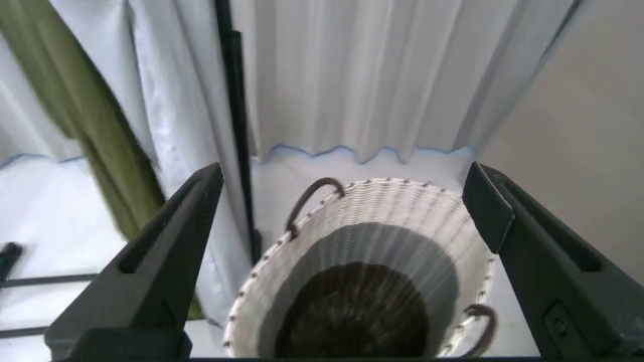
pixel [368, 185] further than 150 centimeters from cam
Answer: no
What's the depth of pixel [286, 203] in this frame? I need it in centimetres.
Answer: 121.5 centimeters
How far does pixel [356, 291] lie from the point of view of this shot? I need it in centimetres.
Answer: 92.4 centimeters
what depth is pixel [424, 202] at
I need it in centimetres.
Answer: 70.9 centimeters
